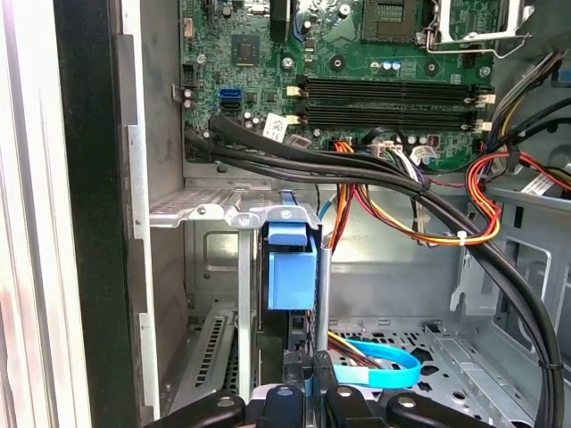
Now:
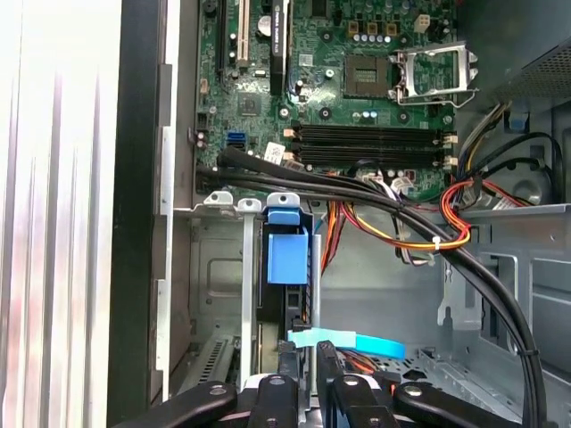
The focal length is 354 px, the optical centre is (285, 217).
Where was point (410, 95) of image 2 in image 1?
[443, 41]
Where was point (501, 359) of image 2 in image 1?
[514, 351]
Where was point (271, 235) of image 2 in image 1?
[272, 256]
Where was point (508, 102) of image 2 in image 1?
[564, 50]
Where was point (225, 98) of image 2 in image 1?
[215, 43]
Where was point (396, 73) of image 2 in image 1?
[428, 9]
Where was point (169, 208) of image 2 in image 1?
[144, 231]
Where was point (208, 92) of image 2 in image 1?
[194, 35]
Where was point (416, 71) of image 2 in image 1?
[453, 7]
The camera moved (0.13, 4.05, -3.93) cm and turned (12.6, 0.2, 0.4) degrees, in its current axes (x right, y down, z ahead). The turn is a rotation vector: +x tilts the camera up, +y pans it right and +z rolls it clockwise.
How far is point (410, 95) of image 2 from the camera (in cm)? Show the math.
In image 1: (443, 41)
Lens distortion: small
Corrected for the turn = (443, 41) rotated by (-12.6, -0.2, -0.4) degrees = (428, 129)
Disparity in y = 129 - 95 = 34 px
Pixels from centre = 129 - 217 = -88 px
Depth = (focal length × move down - pixels from centre × move ahead) / disparity = (354 × 4.05 - (-88) × (-3.93)) / 34 = (1433.7 - 345.84) / 34 = 1087.86 / 34 = 32.0 cm
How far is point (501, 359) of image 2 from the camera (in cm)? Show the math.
In image 1: (514, 351)
Lens distortion: small
Corrected for the turn = (514, 351) rotated by (-12.6, -0.2, -0.4) degrees = (541, 447)
Disparity in y = 447 - 359 = 88 px
Pixels from centre = 447 - 217 = 230 px
Depth = (focal length × move down - pixels from centre × move ahead) / disparity = (354 × 4.05 - 230 × (-3.93)) / 88 = (1433.7 - (-903.9)) / 88 = 2337.6 / 88 = 26.6 cm
